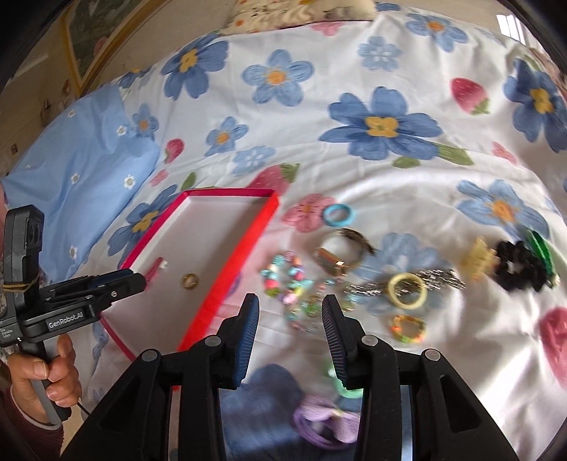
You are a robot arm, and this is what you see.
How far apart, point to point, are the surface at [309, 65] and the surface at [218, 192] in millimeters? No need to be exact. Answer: 404
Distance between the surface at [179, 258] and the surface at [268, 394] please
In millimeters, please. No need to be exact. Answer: 238
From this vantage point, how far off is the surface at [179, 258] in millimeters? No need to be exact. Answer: 304
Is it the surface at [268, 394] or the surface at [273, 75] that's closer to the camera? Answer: surface at [268, 394]
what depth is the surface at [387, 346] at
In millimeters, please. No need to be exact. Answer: 69
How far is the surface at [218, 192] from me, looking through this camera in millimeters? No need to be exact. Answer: 358
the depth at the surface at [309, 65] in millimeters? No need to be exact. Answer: 416
